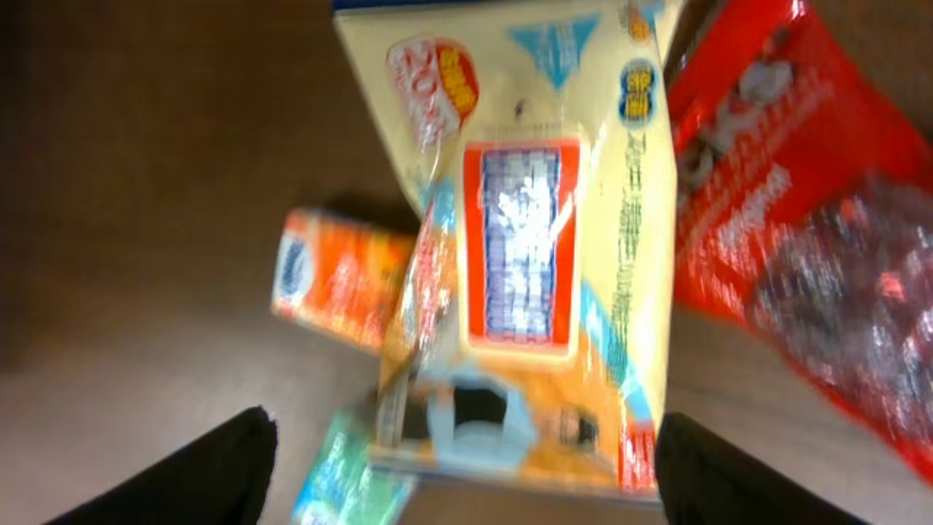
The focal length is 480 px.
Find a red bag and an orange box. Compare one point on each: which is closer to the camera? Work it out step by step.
Red bag: at (805, 161), depth ≈ 15.1 cm
Orange box: at (341, 264), depth ≈ 23.1 cm
Comparison: 15.1 < 23.1
Answer: red bag
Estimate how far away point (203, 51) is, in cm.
28.5
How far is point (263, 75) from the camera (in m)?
0.271
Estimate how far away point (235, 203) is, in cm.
28.5
